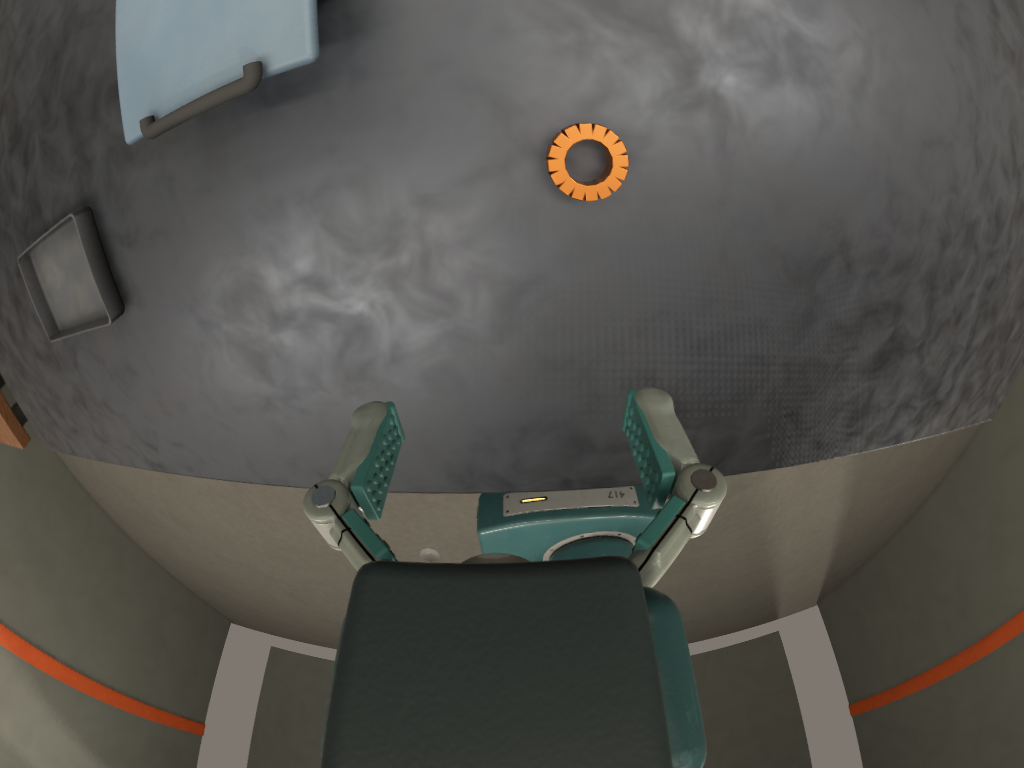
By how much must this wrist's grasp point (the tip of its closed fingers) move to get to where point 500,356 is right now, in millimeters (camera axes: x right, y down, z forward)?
(-10, -33, 227)

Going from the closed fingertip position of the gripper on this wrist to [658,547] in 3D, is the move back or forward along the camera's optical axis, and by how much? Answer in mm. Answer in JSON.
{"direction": "back", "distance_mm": 48}

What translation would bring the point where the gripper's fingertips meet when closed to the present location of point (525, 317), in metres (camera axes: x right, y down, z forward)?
(0.011, -0.064, 0.204)

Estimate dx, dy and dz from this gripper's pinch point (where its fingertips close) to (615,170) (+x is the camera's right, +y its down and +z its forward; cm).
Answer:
(7.0, -15.4, 11.3)

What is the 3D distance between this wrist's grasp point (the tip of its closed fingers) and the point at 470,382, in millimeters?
248

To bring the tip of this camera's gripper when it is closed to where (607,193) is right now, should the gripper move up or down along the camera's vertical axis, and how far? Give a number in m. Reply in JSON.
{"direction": "up", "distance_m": 0.140}

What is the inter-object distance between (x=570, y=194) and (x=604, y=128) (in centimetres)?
5.3

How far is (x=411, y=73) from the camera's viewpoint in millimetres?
202

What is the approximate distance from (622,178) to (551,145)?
0.176ft

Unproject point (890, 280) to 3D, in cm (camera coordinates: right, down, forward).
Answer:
(42.5, -11.6, 28.2)

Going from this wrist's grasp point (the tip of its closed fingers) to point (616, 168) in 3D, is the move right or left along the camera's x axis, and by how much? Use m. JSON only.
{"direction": "right", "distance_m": 0.071}

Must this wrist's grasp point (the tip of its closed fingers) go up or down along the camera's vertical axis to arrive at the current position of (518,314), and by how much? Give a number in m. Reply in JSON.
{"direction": "up", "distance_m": 0.067}

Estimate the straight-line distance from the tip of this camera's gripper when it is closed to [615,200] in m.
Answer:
0.217

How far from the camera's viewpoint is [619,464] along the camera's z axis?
0.440 metres

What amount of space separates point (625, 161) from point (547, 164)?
0.175 feet

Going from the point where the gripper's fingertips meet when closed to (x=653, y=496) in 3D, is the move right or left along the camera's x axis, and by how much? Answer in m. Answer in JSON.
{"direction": "right", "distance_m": 0.037}

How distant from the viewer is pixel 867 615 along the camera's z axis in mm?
2988

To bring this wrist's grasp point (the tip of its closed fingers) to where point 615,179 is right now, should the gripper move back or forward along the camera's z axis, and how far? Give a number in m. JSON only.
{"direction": "forward", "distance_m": 0.117}

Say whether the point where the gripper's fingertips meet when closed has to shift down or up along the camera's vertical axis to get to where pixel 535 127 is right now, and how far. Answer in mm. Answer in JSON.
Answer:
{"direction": "up", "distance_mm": 186}

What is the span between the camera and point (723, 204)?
0.258 metres
